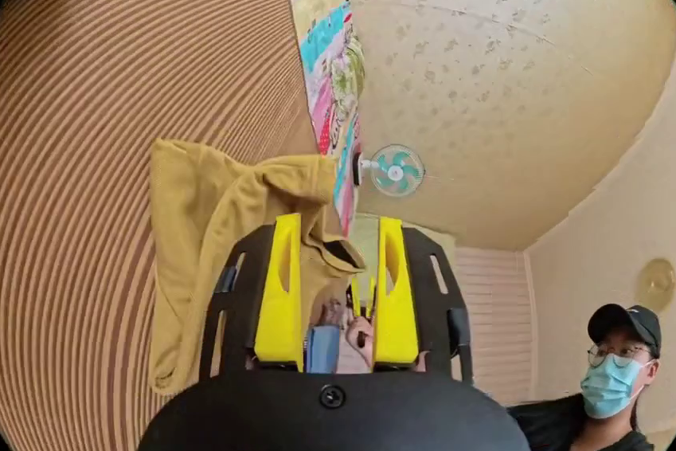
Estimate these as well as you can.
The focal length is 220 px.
Would a 20 cm slot accommodate the fan at (396, 170) widthwise?
A) Yes B) No
=> B) No
